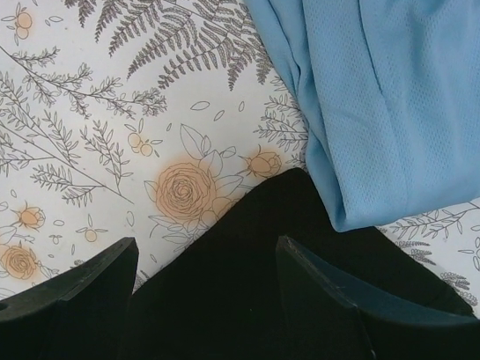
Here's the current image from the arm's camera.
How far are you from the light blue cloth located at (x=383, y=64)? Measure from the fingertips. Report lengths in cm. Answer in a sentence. The separation between the fingertips and the light blue cloth located at (x=383, y=64) measures 12.5 centimetres.
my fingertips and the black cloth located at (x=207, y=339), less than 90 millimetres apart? no
